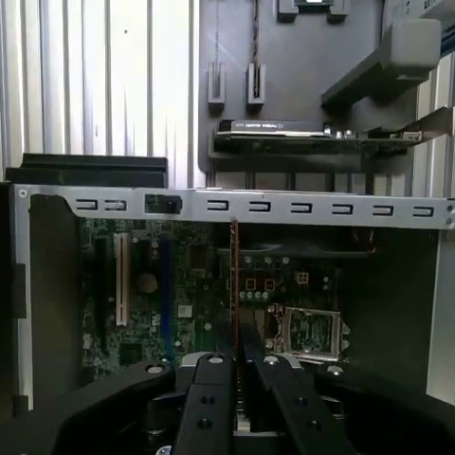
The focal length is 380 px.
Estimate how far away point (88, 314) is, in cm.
36.4
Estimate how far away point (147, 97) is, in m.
0.354
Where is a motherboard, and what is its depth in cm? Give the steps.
Pixel: (160, 294)
Edge pixels: (82, 300), (335, 298)
Size in the image = √((335 − 82)² + (300 − 298)²) = 253 px
Physical size ≈ 24.6 cm
Distance = focal length × physical size ÷ size in the image = 380 × 24.6 ÷ 253 = 36.9 cm
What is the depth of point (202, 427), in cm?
8.0
